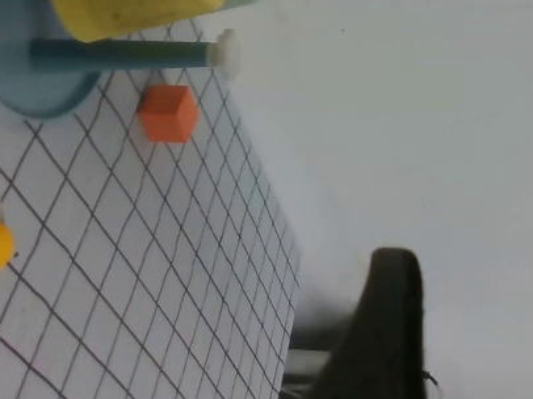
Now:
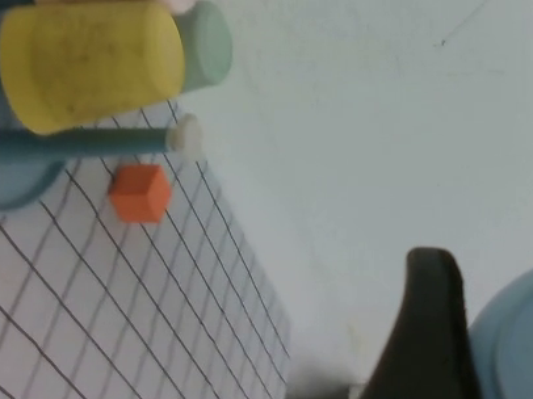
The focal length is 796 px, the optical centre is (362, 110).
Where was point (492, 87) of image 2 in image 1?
[520, 22]
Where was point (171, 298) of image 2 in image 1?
[193, 219]
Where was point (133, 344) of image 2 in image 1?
[157, 260]
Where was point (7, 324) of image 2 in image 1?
[41, 230]
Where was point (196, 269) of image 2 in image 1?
[216, 193]
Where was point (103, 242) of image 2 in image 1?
[131, 159]
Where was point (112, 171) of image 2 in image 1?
[141, 90]
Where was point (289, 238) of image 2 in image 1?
[306, 168]
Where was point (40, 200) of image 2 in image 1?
[74, 112]
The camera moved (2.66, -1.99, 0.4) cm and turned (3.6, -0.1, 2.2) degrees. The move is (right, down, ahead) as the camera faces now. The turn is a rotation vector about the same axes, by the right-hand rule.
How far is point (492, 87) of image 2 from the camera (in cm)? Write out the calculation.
Same point in image 1: (520, 22)
Lens distortion: small
Corrected for the turn = (520, 22) rotated by (-3.6, 0.1, -2.2) degrees = (518, 66)
Shift in x = 518 - 492 = 26 px
Pixels from centre = 518 - 362 = 156 px
Depth = (focal length · move right - pixels from centre · move ahead) / shift = (796 · 2.66 - 156 · 0.4) / 26 = (2117.36 - 62.4) / 26 = 2054.96 / 26 = 79.0 cm
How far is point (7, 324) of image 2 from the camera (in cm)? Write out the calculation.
Same point in image 1: (41, 230)
Lens distortion: small
Corrected for the turn = (41, 230) rotated by (-3.6, 0.1, -2.2) degrees = (45, 294)
Shift in x = 45 - 7 = 38 px
Pixels from centre = 45 - 362 = -317 px
Depth = (focal length · move right - pixels from centre · move ahead) / shift = (796 · 2.66 - (-317) · 0.4) / 38 = (2117.36 - (-126.8)) / 38 = 2244.16 / 38 = 59.1 cm
